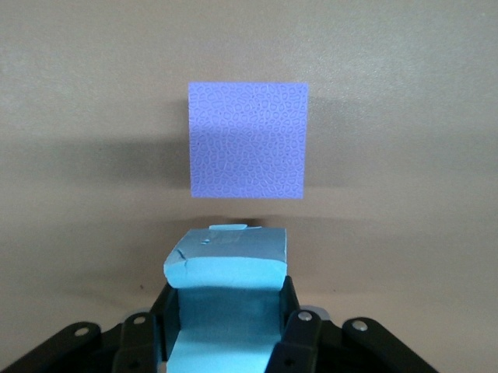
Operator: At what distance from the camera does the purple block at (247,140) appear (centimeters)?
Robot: ~15.0 cm
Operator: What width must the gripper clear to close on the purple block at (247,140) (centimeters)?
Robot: ~5.8 cm
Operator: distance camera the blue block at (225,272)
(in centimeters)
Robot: ~14.0 cm
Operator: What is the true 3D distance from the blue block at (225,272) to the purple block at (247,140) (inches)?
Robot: ~2.5 in
